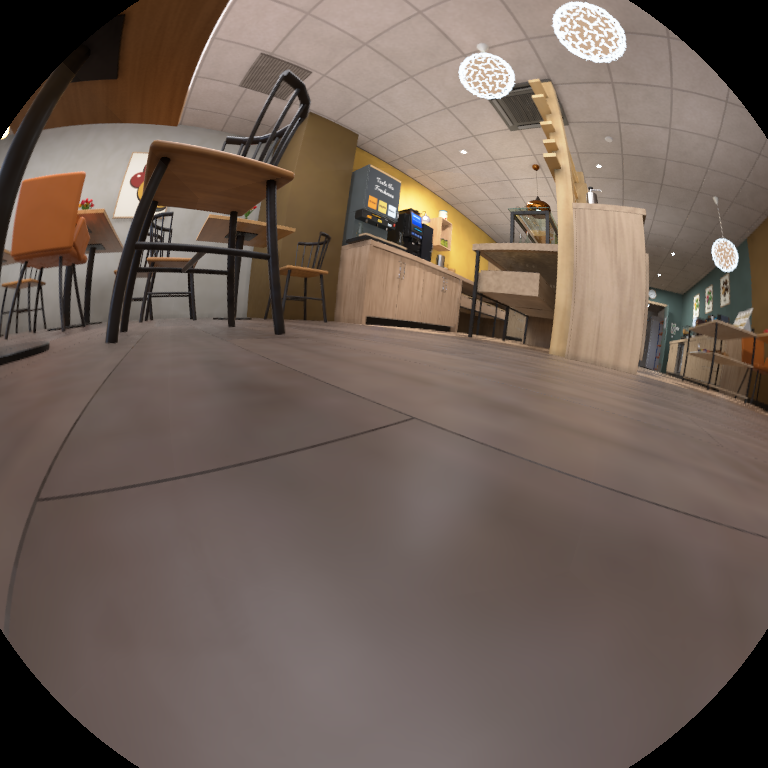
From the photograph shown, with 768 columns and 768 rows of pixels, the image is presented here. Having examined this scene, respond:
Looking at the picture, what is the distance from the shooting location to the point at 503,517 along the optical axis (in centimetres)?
7.1

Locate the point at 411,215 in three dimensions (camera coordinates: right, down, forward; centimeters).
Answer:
(35.9, -219.8, 310.5)

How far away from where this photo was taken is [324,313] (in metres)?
2.278

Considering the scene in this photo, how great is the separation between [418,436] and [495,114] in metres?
3.564

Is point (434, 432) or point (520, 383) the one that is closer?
point (434, 432)

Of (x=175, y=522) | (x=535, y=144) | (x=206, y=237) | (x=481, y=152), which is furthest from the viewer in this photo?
(x=481, y=152)

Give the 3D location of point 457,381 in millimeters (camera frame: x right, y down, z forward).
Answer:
(75, -3, 274)

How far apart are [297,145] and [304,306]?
1.980 meters

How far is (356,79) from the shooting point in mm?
1479

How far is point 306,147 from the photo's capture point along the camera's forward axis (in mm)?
2160

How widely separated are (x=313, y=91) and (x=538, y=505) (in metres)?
3.573

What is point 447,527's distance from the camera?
2.65 inches

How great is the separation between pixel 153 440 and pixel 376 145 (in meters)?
4.259

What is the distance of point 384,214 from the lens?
9.436 ft

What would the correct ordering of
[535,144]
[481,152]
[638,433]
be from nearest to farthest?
[638,433] < [535,144] < [481,152]

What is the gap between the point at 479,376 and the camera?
0.320 meters

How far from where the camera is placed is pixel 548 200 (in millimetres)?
3343

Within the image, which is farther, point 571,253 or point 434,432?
point 571,253

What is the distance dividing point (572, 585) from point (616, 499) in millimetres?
56

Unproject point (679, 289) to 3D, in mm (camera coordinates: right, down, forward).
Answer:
(8619, -2756, 4264)

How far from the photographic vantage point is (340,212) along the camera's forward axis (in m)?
2.743

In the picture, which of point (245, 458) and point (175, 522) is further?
point (245, 458)

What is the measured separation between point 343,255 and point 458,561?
3.285 meters
